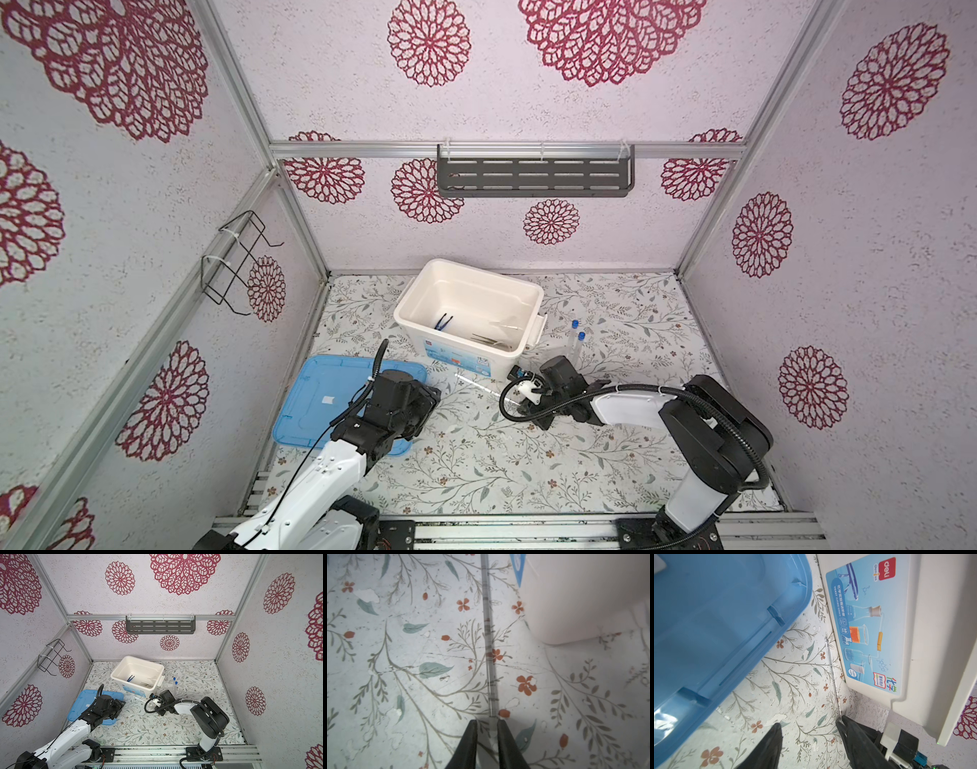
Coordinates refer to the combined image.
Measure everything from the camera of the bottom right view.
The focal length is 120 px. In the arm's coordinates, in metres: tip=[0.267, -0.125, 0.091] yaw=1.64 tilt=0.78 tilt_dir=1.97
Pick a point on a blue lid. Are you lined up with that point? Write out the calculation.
Blue lid: pixel (709, 609)
Spot straight below the gripper: (767, 690)
Gap right in the picture ≈ -0.043 m
Gap up in the picture ≈ 0.087 m
Picture right, in the arm's axes = (cos(yaw), sin(yaw)) = (cos(1.64), sin(1.64)) = (-0.069, 0.998)
Picture up, in the arm's axes = (-sin(yaw), cos(yaw)) = (-0.998, -0.069)
Move = gap right × picture right + gap up × picture up = -0.043 × (-0.069, 0.998) + 0.087 × (-0.998, -0.069) = (-0.084, -0.049) m
New position = tip + move = (0.267, -0.125) + (-0.084, -0.049) = (0.183, -0.174) m
Distance to move = √((-0.084)² + (-0.049)²) = 0.097 m
Lined up (within 0.02 m)? 0.097 ≥ 0.02, so no
